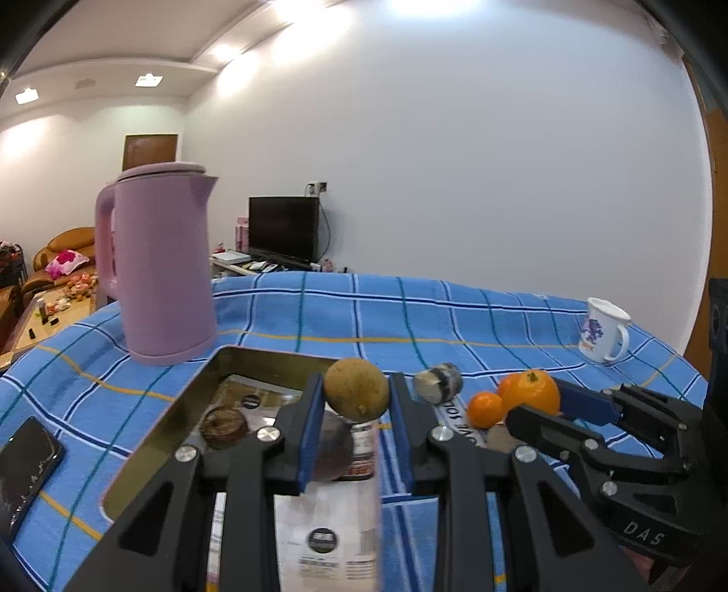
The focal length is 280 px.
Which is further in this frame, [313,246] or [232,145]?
[232,145]

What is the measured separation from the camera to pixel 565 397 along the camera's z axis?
0.410 feet

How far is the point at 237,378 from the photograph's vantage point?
25.8 cm

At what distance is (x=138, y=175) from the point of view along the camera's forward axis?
0.196 meters

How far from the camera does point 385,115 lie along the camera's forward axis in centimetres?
140.2

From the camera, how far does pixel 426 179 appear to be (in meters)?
1.391

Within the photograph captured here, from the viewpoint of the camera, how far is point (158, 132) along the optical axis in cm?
267.2

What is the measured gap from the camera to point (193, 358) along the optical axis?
0.965ft

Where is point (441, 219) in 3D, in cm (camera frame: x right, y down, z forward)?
(46.1, -50.4, 141.0)

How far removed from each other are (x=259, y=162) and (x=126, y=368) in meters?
2.392

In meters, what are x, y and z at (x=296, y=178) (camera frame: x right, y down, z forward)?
(-0.458, -1.016, 1.913)

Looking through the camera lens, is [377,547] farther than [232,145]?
No

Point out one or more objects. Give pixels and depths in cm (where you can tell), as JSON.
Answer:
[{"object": "white mug", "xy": [602, 330]}, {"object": "open tin", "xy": [150, 437], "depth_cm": 12.9}, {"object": "phone", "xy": [25, 469]}]

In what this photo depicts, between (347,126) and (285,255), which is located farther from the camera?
(285,255)

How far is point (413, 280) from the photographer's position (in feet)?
1.524

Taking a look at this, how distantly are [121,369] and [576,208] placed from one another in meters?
1.633

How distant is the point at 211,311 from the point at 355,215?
59.80 inches

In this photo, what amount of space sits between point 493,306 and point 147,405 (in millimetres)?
512
